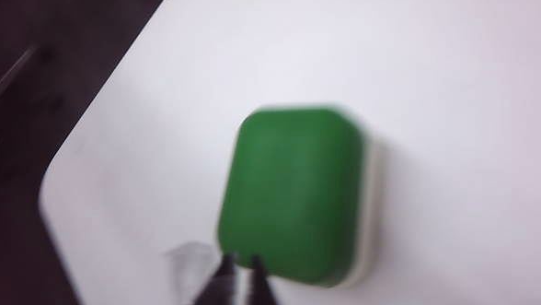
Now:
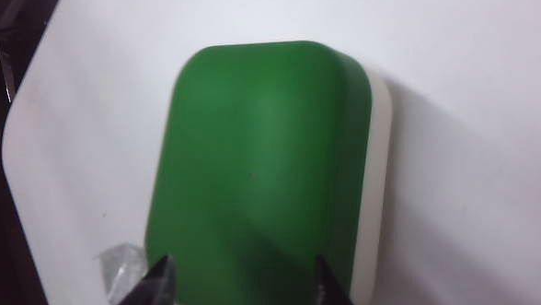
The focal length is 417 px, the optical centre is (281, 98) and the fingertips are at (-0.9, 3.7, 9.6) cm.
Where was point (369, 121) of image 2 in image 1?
[368, 159]
